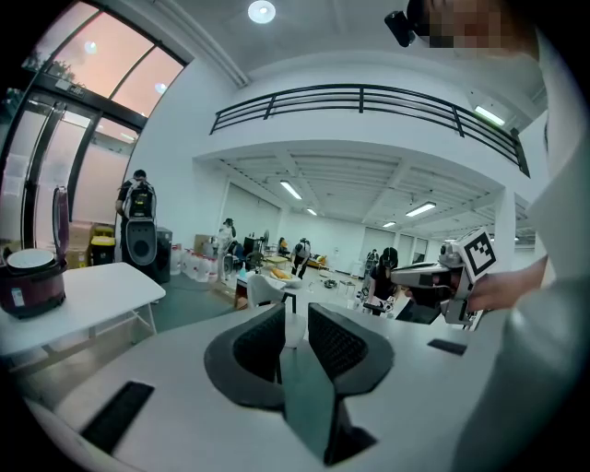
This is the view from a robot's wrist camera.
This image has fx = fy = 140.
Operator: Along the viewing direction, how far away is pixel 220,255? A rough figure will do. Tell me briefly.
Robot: About 2.9 m from the camera.
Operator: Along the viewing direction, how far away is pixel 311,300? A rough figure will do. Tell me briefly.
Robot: About 3.2 m from the camera.
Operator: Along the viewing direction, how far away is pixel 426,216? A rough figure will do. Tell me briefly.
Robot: About 3.5 m from the camera.
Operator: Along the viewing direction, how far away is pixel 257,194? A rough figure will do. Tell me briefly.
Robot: About 4.8 m from the camera.
